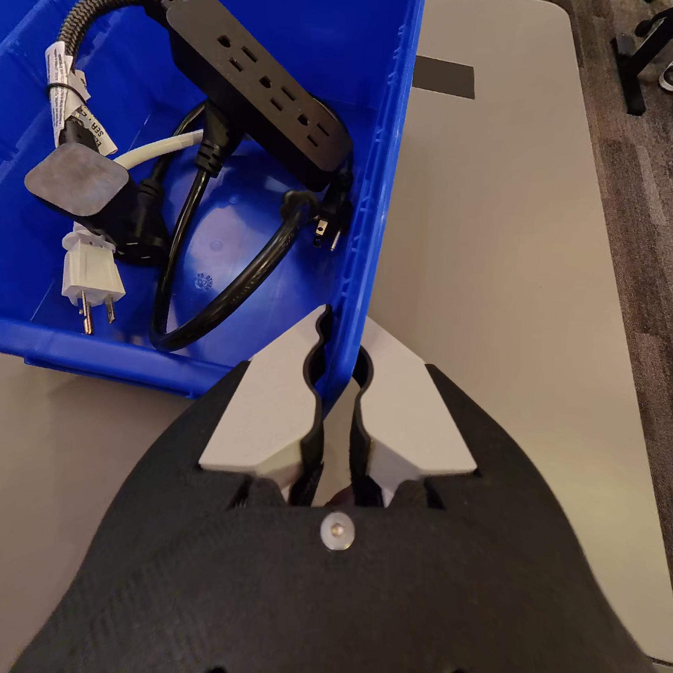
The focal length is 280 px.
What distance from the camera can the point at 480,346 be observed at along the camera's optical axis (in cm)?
20.5

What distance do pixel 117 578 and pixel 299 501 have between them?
13.0 centimetres

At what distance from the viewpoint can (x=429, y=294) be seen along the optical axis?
0.702ft

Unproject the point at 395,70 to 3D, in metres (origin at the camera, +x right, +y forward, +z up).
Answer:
(0.030, 0.143, 0.135)

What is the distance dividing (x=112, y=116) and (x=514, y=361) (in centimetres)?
34.1

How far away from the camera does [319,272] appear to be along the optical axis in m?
0.21

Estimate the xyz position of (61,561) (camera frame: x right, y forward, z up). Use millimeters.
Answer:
(-145, 149, -119)

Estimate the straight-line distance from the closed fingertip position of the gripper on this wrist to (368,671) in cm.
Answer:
13.0

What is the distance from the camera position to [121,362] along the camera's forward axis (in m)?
0.13

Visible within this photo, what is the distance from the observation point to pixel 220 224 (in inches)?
8.33

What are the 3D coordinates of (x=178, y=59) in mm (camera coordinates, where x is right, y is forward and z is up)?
(-87, 155, 152)

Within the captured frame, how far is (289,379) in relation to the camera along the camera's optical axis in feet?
0.29

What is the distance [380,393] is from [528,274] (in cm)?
21.1

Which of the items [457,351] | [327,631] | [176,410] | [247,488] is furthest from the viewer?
[457,351]

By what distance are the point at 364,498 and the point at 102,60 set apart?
1.090ft

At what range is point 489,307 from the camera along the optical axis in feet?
0.70

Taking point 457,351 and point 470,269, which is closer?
point 457,351

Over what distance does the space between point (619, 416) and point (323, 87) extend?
0.35 metres

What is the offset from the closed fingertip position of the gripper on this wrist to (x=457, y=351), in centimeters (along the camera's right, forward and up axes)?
(8.6, 5.0, -2.5)

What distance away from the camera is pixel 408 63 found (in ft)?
0.44

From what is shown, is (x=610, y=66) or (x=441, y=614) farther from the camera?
(x=610, y=66)

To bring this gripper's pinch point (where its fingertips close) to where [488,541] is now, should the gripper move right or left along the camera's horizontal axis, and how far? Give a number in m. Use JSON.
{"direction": "right", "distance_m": 0.026}

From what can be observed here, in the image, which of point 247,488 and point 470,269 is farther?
point 470,269

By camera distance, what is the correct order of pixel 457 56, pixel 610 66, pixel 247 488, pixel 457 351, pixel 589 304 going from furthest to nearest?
pixel 610 66 → pixel 457 56 → pixel 589 304 → pixel 457 351 → pixel 247 488

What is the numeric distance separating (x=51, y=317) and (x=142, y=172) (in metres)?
0.12

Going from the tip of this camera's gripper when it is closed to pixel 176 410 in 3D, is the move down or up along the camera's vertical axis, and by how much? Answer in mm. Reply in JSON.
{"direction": "down", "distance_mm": 61}

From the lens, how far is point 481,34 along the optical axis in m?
0.31
